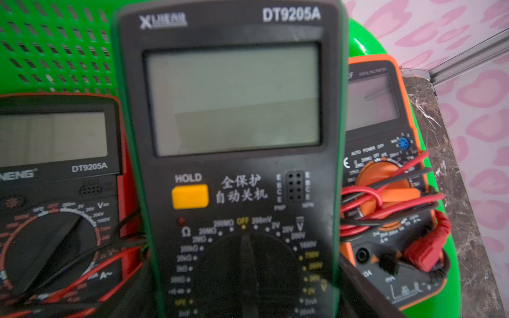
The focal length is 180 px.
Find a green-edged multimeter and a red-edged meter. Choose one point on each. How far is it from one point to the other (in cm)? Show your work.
Green-edged multimeter: pixel (233, 124), depth ~ 6.2 cm
Red-edged meter: pixel (55, 165), depth ~ 11.9 cm
Gap across the image ~ 12.6 cm
Depth gap = 11.9 - 6.2 = 5.7 cm
Distance = sqrt(gap across the image**2 + depth gap**2) = sqrt(12.6**2 + 5.7**2) = 13.8 cm
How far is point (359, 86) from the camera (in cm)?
12.6
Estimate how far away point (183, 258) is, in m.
0.063
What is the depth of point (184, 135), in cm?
6.1
